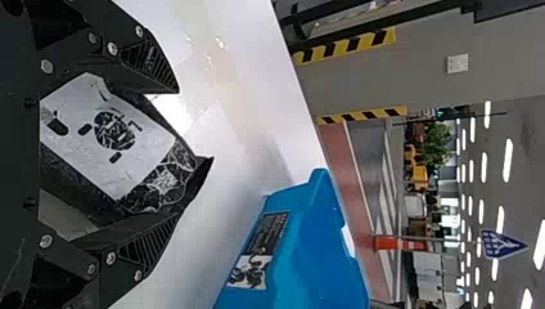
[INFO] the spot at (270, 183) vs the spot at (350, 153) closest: The spot at (270, 183).
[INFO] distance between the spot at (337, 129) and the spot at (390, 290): 3.66 meters.
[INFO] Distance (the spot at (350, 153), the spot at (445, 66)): 1.90 meters.
